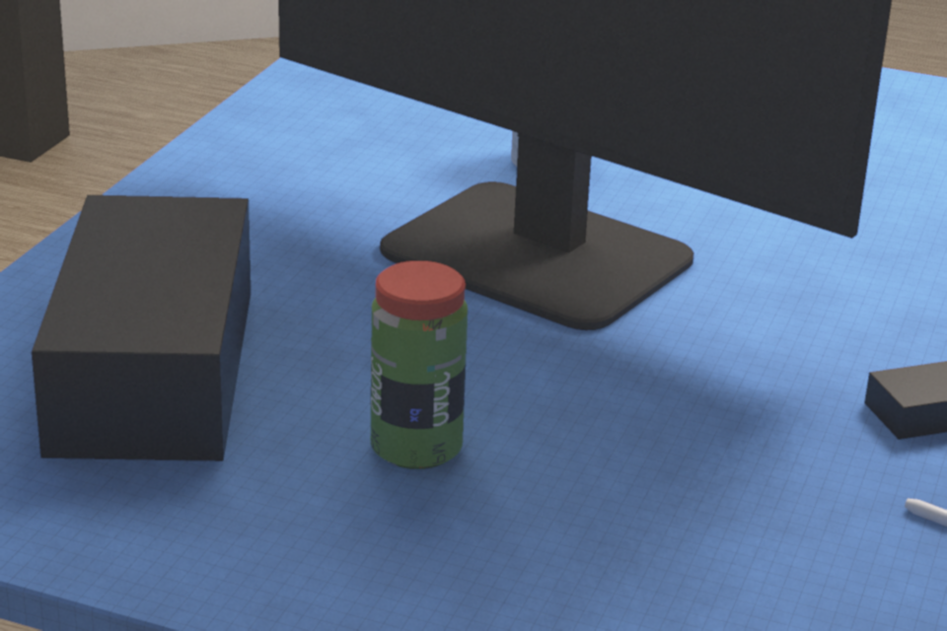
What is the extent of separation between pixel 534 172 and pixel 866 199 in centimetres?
33.0

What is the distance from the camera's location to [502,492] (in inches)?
50.17

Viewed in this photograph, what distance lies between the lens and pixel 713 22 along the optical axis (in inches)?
54.51

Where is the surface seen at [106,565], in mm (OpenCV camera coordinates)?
(-228, 155, 1190)

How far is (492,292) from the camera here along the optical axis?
1.502 metres

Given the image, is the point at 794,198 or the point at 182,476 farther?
the point at 794,198

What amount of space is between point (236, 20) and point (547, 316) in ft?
8.585

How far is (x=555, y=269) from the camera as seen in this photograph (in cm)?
153.4

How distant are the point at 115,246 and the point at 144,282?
0.060 metres

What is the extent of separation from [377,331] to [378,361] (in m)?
0.022

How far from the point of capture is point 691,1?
138.9 centimetres

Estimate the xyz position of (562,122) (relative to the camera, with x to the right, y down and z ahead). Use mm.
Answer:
(70, -151, 1500)

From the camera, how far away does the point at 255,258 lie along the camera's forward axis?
1.554m

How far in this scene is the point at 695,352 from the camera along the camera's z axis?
4.744 feet

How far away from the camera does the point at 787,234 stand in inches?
64.05

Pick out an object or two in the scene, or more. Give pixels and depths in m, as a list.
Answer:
- box (145,330): 1.277 m

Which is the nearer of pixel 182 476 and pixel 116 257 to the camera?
pixel 182 476

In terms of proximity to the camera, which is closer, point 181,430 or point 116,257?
point 181,430
